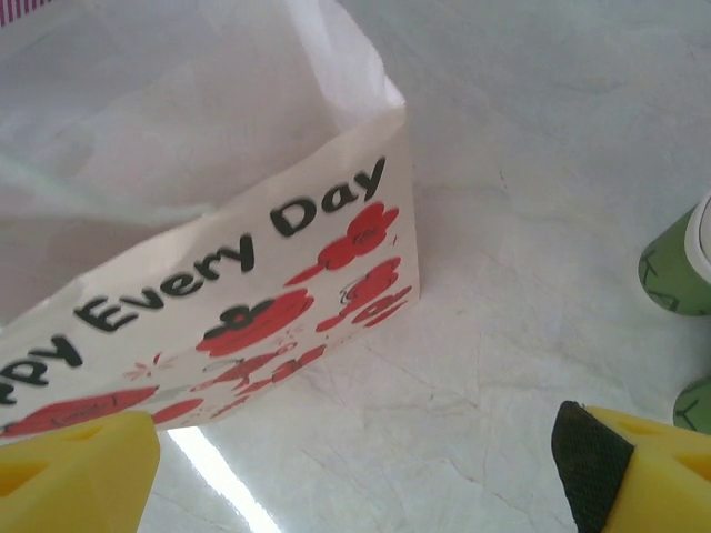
**Question:** The green cup at (676, 263) is to the right of the end effector, true?
**Answer:** yes

**Question:** If we only count the gripper's forward direction, how far is the green cup at (676, 263) from the fingertips? Report lengths in centimetres.
**Answer:** 18.4 cm ahead.

